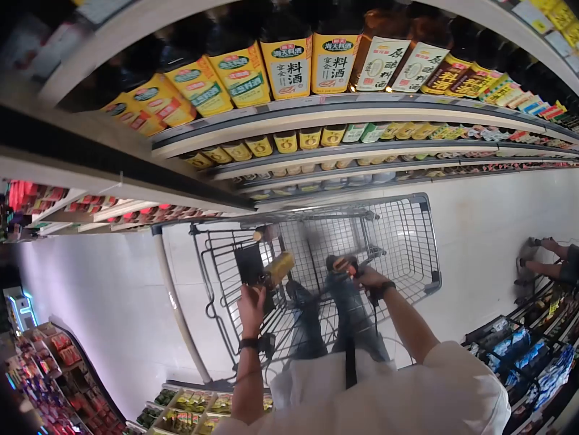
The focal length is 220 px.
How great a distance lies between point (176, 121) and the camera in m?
0.35

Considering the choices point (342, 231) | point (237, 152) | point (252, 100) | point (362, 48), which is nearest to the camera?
point (362, 48)

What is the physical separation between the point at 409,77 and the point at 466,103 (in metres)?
0.20

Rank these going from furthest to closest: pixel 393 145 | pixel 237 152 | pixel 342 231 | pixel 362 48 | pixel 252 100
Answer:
pixel 342 231, pixel 393 145, pixel 237 152, pixel 252 100, pixel 362 48

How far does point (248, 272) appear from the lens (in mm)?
732

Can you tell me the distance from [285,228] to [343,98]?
2.339ft

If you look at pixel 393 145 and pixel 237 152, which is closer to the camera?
pixel 237 152

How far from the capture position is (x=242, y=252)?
74.0cm

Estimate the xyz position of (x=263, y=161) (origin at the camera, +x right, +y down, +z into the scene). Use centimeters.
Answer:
(-8.4, -17.7, 68.4)

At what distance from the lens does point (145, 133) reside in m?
0.36

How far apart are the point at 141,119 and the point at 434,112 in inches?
24.38

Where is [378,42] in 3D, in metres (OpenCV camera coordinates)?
(0.116, -0.235, 0.214)

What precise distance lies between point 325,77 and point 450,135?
56.7 cm

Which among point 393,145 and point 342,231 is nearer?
point 393,145

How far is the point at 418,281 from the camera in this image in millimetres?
766

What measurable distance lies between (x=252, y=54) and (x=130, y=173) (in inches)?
29.22

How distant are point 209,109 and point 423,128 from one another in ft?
1.88

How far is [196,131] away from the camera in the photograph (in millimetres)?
380

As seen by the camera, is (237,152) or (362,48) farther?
(237,152)

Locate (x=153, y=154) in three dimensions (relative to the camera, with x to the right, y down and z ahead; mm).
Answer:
(-284, -129, 389)

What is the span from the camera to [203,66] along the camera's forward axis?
228 mm

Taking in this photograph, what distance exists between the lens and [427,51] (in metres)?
0.21

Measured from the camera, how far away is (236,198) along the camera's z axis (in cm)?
122.1
